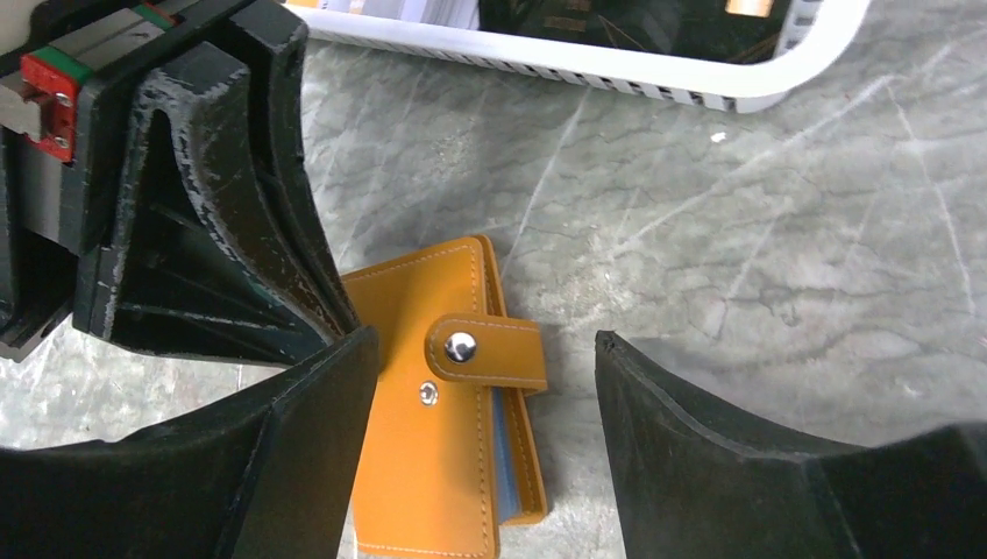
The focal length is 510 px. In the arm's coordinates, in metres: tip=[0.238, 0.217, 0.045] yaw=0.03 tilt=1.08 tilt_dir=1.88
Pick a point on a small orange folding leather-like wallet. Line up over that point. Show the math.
Small orange folding leather-like wallet: at (451, 483)
Where the gripper would land: (495, 340)
Offset right in the image ≈ -0.018 m
Offset up in the image ≈ -0.045 m
Image right, in the arm's axes = (cos(yaw), sin(yaw)) = (cos(0.03), sin(0.03)) = (1.000, 0.030)
Image up, in the arm's axes = (-sin(yaw), cos(yaw)) = (-0.030, 1.000)
Move = offset right · image right + offset up · image up = -0.018 · (1.000, 0.030) + (-0.045) · (-0.030, 1.000) = (-0.017, -0.046) m
Goal = tip + move = (0.238, 0.217) + (-0.017, -0.046) = (0.221, 0.171) m
Distance to move = √((-0.017)² + (-0.046)²) = 0.049 m
Already lined up (within 0.02 m)? 0.049 ≥ 0.02, so no
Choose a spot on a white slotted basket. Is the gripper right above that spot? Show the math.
White slotted basket: at (735, 87)
Where the gripper would land: (495, 340)
Offset right in the image ≈ 0.072 m
Offset up in the image ≈ 0.060 m
Image right, in the arm's axes = (cos(yaw), sin(yaw)) = (cos(0.03), sin(0.03)) = (1.000, 0.030)
Image up, in the arm's axes = (-sin(yaw), cos(yaw)) = (-0.030, 1.000)
Move = offset right · image right + offset up · image up = 0.072 · (1.000, 0.030) + 0.060 · (-0.030, 1.000) = (0.070, 0.062) m
Goal = tip + move = (0.238, 0.217) + (0.070, 0.062) = (0.308, 0.279) m
Distance to move = √(0.070² + 0.062²) = 0.094 m
Lined up (within 0.02 m)? 0.094 ≥ 0.02, so no
